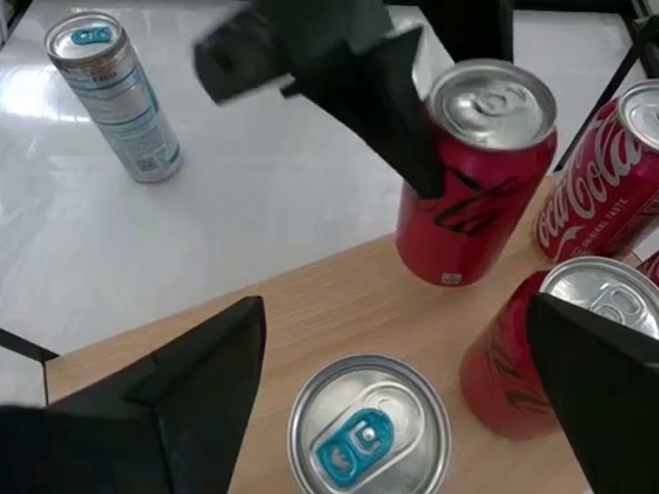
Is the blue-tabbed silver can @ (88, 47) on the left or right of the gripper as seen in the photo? left
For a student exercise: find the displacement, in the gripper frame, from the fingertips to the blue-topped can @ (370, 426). 0.005 metres left, 0.048 metres down, 0.018 metres forward
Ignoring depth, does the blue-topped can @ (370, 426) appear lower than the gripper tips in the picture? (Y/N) Y
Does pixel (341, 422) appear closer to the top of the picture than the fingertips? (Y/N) N
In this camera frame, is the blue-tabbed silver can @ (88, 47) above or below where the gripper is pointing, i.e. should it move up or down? up
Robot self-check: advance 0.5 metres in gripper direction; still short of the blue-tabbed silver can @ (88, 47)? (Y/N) N
